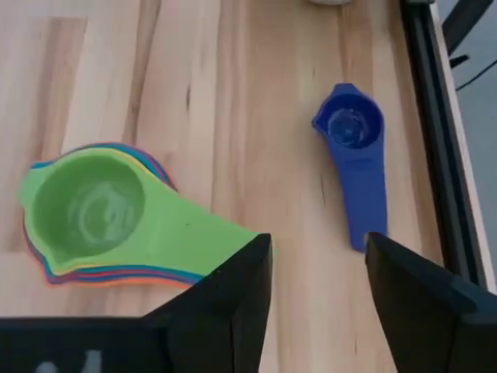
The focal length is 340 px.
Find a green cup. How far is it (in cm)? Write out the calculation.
Pixel: (109, 218)
Edges: (137, 264), (138, 162)
Apparent size = sqrt((138 - 137)^2 + (264 - 162)^2) = 102 px
Actual size ≈ 5.8 cm
Depth = focal length * actual size / apparent size = 340 * 5.8 / 102 = 19.3 cm
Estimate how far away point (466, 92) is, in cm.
137.6
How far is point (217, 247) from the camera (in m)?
0.192
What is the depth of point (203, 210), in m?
0.195
